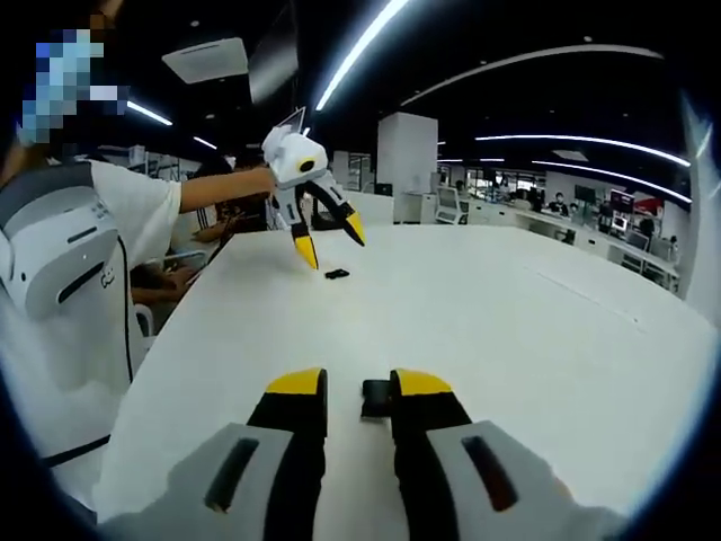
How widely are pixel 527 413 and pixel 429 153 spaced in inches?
226.13

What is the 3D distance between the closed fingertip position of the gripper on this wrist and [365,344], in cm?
6.7

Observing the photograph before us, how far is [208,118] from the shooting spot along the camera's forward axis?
12.351ft

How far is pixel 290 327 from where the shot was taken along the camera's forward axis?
21.2cm

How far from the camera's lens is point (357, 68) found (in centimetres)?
272.9

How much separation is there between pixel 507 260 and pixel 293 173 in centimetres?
43.3

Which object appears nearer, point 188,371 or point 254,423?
point 254,423

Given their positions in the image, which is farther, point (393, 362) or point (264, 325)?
point (264, 325)

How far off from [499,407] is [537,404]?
0.111 feet

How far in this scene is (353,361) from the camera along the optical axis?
0.173 meters

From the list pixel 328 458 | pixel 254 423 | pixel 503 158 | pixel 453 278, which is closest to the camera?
pixel 254 423

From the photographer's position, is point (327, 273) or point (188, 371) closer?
point (188, 371)

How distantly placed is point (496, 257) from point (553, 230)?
2.946 m

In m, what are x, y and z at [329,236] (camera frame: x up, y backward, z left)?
(0.082, -0.583, 0.075)

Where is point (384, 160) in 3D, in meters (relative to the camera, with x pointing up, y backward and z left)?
(2.561, -5.173, -0.586)

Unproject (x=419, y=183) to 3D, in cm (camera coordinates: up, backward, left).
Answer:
(193.5, -498.1, -134.2)

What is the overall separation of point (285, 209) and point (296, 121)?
639 mm

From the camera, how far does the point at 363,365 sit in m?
0.168

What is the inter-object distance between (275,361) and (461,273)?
0.300m

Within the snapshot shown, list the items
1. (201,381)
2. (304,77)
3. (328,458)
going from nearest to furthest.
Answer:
(328,458)
(201,381)
(304,77)

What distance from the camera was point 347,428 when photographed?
11.5 cm

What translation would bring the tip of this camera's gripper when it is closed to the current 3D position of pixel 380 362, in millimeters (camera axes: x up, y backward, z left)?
(-16, -44, -4)

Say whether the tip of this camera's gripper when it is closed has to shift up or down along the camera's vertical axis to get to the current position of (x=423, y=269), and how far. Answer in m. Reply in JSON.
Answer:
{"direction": "up", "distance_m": 0.054}

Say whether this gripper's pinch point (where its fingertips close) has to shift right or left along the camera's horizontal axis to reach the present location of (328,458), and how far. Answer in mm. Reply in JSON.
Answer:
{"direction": "left", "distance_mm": 28}

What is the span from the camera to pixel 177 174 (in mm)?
4171

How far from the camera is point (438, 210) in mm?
3590

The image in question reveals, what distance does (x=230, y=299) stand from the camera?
25.6 centimetres
